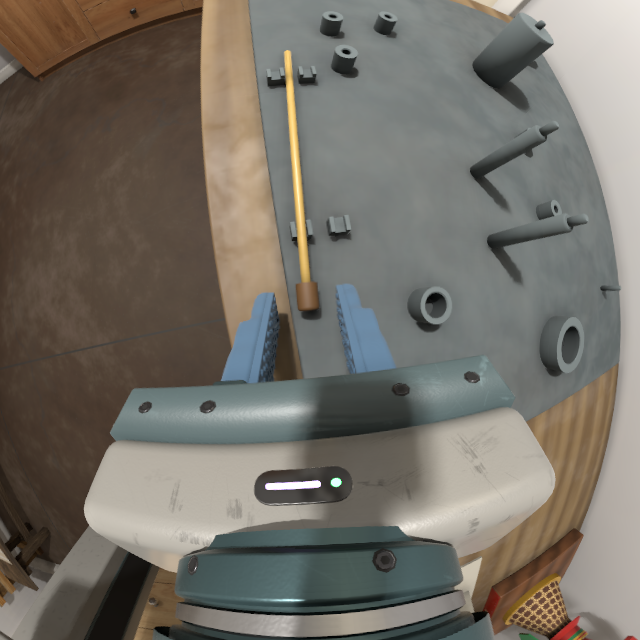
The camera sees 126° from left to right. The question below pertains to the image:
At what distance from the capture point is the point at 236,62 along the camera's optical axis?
175mm

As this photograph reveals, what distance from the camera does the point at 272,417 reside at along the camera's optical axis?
6.7 cm

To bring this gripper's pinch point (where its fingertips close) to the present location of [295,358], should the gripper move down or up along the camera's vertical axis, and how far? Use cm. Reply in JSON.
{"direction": "down", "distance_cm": 3.5}

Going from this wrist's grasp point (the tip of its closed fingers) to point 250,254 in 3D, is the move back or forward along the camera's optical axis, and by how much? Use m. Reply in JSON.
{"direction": "forward", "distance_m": 0.025}

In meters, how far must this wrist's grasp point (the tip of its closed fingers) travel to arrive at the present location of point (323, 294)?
0.025

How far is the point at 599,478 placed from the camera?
0.923 feet

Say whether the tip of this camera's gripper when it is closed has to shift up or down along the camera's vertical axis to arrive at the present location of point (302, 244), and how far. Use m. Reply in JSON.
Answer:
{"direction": "up", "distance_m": 0.035}

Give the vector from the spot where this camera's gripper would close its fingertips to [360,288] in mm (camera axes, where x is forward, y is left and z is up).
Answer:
(25, -34, 11)

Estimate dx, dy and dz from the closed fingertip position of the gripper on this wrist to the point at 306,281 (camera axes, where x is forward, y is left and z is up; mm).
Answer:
(4, 0, 13)

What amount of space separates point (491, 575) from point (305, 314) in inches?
18.18

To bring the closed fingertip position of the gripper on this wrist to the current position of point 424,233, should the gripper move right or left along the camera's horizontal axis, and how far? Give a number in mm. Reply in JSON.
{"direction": "right", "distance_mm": 82}

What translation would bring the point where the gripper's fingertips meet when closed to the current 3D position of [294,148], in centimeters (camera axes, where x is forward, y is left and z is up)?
(0.3, 0.9, 10.2)

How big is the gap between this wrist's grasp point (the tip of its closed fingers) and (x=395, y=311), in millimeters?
65

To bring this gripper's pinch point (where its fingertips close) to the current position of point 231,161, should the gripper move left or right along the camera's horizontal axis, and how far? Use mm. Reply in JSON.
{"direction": "left", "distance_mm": 56}

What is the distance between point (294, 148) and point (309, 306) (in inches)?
4.10

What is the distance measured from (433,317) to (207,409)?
0.156 m

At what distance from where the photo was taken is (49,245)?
2.610ft

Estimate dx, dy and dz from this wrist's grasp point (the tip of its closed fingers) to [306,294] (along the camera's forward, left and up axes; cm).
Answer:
(0.1, 0.0, 0.5)

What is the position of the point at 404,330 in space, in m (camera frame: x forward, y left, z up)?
(0.194, -0.058, -0.007)

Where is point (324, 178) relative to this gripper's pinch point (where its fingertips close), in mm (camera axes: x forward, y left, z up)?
(17, -10, 86)
